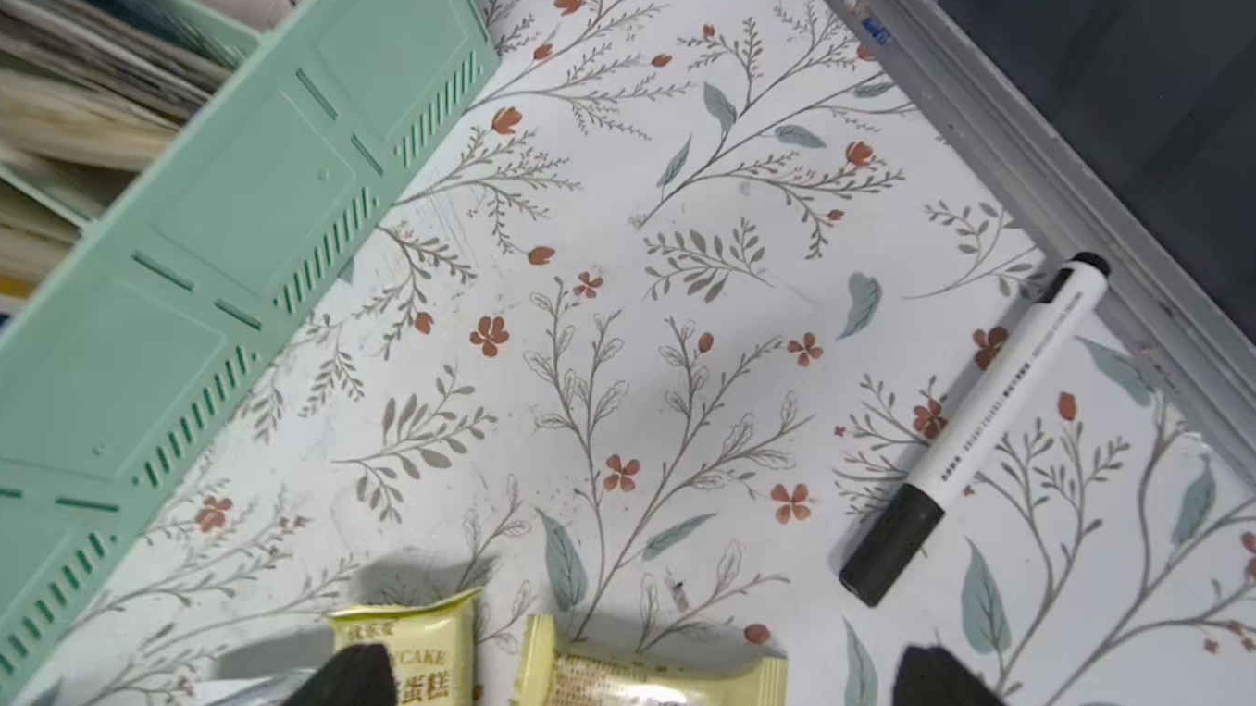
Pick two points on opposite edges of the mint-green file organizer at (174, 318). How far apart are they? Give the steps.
Real size: about 8.8 cm
Opposite edges: (52, 273), (224, 424)
Apparent size = sqrt((224 - 52)^2 + (424 - 273)^2) = 229 px
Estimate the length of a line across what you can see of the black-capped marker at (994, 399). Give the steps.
Real size: about 14.7 cm
Opposite edges: (853, 594), (1099, 256)
Apparent size = sqrt((1099 - 853)^2 + (594 - 256)^2) = 418 px
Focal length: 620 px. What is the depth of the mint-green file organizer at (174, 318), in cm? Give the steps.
Depth = focal length * real size / apparent size = 620 * 8.8 / 229 = 23.8 cm
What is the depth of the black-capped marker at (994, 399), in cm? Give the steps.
Depth = focal length * real size / apparent size = 620 * 14.7 / 418 = 21.8 cm
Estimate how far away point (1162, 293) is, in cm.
26.1
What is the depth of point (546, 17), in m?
0.329
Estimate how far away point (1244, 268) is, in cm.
24.7
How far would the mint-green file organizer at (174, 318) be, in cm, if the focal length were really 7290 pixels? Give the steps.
Depth = focal length * real size / apparent size = 7290 * 8.8 / 229 = 280.1 cm
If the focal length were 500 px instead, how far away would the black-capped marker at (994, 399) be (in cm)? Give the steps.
Depth = focal length * real size / apparent size = 500 * 14.7 / 418 = 17.6 cm
